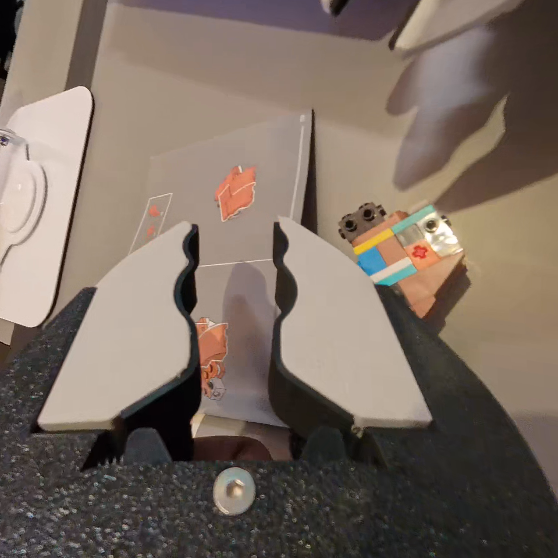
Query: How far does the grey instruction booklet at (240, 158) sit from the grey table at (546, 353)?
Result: 16.7 centimetres
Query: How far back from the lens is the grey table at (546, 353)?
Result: 14.4 centimetres
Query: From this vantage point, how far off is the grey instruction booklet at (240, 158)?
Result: 20.5 centimetres
